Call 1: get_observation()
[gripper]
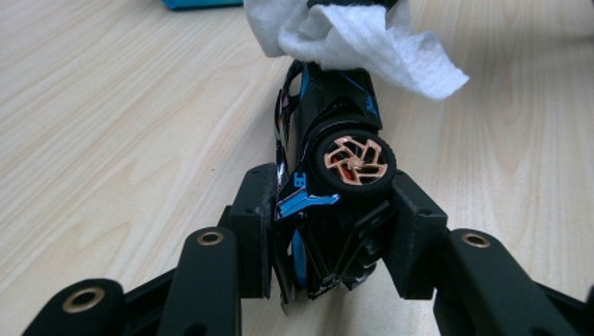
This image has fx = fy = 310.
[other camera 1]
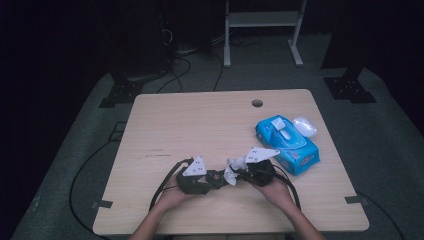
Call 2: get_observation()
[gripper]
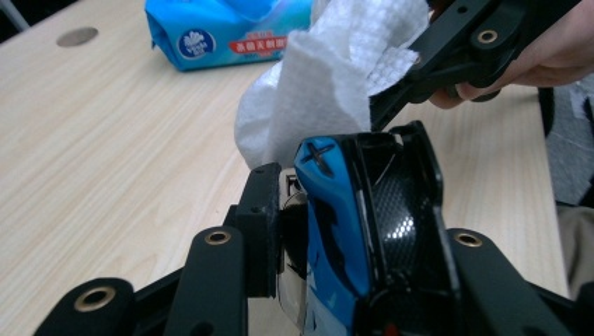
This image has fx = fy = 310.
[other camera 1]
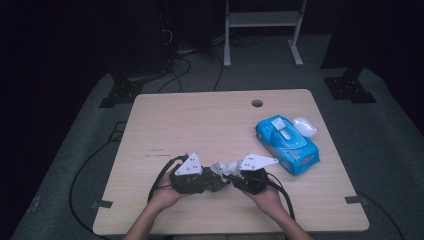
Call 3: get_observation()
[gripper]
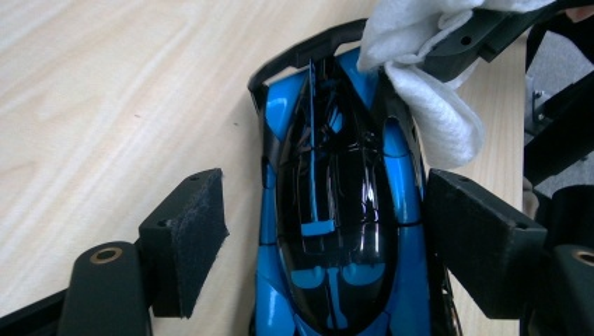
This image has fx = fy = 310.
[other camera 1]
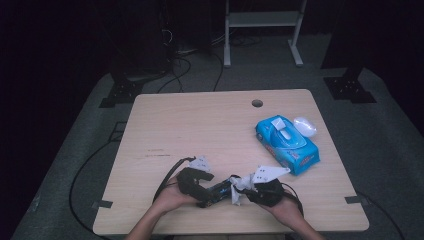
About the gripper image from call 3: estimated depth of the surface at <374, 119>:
93 millimeters.
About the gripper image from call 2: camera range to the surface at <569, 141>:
982 millimeters.
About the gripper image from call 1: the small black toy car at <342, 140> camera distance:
81 millimeters.
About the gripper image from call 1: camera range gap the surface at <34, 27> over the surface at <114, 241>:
113 millimeters.
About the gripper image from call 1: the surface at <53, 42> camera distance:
237 millimeters.
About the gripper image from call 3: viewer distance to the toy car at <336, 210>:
87 millimeters.
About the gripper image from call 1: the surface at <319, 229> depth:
79 millimeters.
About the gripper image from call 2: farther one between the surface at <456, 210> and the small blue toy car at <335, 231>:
The surface at <456, 210>.
